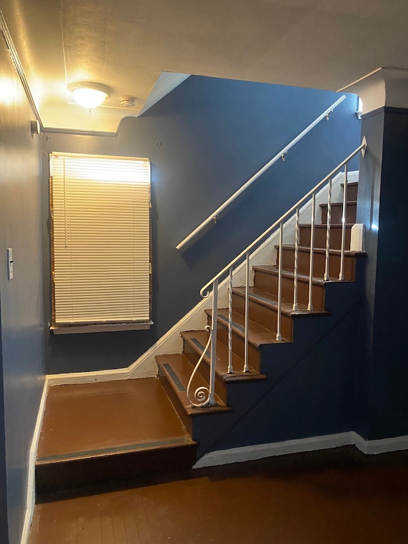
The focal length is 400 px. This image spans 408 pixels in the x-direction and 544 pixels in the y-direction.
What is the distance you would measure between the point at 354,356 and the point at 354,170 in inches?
82.9

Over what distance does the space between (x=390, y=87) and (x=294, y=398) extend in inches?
79.8

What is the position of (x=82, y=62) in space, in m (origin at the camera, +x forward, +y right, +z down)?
(2.13, -0.65, -1.13)

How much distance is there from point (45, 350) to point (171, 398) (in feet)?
3.54

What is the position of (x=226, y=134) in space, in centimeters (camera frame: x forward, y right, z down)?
(340, 19, -118)

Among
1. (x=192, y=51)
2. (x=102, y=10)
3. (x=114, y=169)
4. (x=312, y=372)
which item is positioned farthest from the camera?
(x=114, y=169)

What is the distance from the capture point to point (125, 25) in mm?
1763

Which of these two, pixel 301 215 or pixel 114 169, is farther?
pixel 301 215

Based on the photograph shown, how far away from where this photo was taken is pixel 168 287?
3.37 metres

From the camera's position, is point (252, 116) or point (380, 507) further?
point (252, 116)

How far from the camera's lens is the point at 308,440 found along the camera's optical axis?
8.58 ft

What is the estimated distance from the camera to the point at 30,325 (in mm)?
2230

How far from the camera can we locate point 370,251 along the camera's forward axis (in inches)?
100

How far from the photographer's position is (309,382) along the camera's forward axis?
8.45 ft

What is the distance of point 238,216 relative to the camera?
11.5ft

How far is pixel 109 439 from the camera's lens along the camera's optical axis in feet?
7.79

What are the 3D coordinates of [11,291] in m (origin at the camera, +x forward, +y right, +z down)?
(1.62, -0.79, 0.08)

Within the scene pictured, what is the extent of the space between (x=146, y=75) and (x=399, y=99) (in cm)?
156

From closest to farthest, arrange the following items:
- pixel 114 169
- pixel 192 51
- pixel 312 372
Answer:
pixel 192 51, pixel 312 372, pixel 114 169

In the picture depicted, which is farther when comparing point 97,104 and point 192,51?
point 97,104

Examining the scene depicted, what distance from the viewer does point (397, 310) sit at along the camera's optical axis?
2576mm

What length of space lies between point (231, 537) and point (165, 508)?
375 mm

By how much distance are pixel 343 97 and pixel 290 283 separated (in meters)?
2.00
